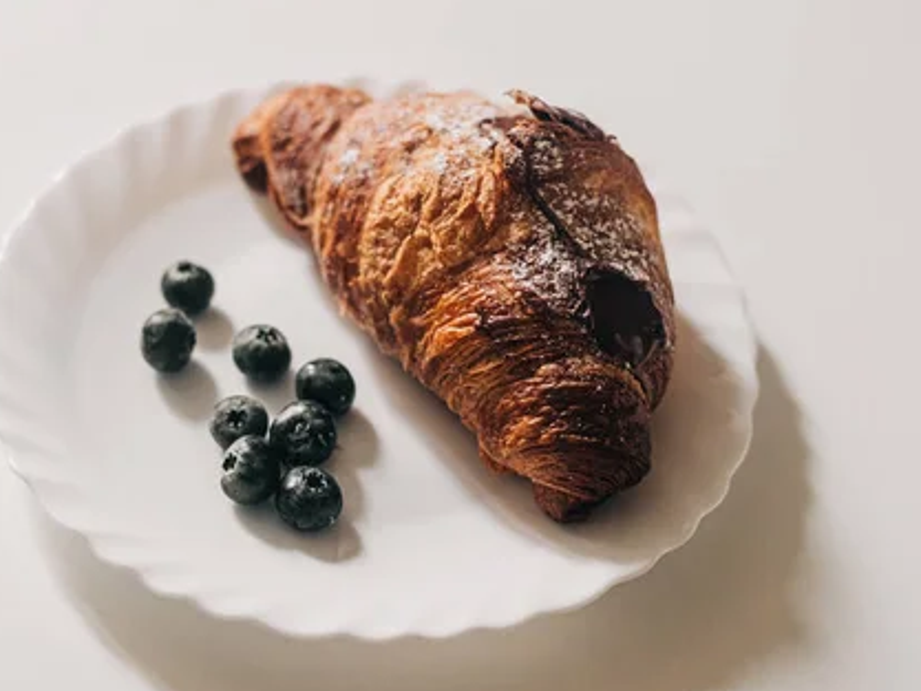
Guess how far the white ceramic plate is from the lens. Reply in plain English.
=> From where the picture was taken, the white ceramic plate is about 50.0 cm away.
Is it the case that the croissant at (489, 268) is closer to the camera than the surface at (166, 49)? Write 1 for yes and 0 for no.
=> 1
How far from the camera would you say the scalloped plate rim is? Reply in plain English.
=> The scalloped plate rim is at a depth of 44.6 cm.
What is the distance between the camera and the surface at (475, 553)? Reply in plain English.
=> The distance between the lens and the surface at (475, 553) is 47.0 cm.
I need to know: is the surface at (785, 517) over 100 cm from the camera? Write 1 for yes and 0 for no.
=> 0
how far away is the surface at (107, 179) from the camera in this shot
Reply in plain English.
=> From the viewpoint of this photo, the surface at (107, 179) is 54.8 cm away.
